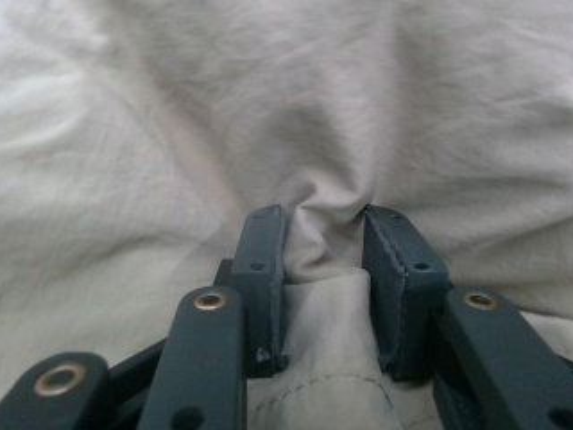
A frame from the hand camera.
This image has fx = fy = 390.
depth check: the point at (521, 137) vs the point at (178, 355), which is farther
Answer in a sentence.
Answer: My answer is the point at (521, 137).
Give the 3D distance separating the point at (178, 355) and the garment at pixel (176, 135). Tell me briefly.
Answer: Roughly 7.3 centimetres in a straight line.
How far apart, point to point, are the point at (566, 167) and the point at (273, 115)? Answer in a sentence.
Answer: I'd say 7.8 centimetres.
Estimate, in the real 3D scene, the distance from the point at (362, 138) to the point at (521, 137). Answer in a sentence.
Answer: I get 4.0 centimetres.
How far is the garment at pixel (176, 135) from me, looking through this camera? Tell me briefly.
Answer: 11.6 centimetres from the camera.
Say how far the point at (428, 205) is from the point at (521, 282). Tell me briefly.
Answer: Somewhere around 3.1 centimetres.
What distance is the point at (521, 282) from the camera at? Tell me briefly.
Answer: Estimated at 10.2 centimetres.
